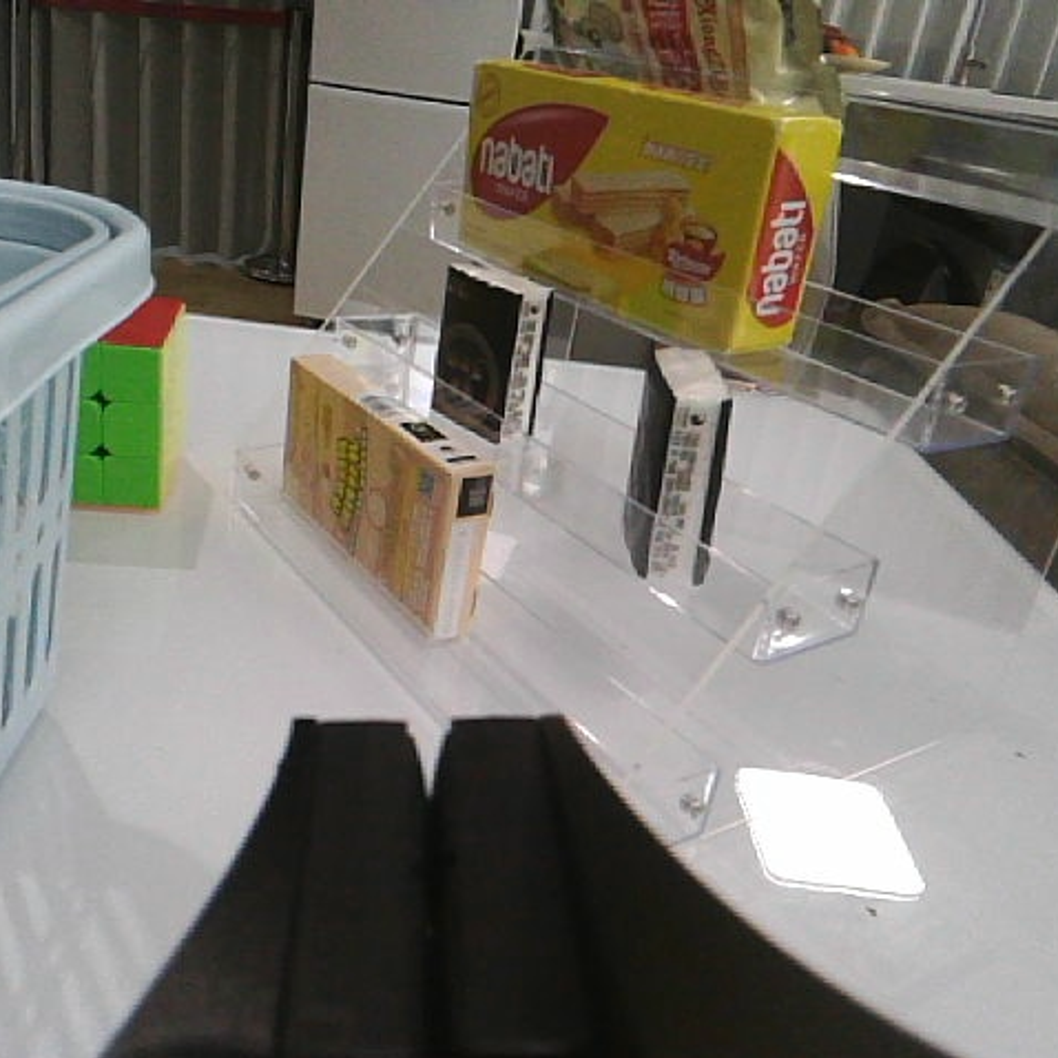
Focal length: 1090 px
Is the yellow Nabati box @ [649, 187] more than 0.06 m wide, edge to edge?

Yep

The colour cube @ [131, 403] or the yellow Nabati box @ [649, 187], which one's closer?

The yellow Nabati box

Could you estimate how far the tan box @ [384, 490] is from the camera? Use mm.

495 mm

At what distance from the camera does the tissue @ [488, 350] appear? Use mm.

501 mm

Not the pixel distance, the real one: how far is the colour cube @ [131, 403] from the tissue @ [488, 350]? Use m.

0.181 m

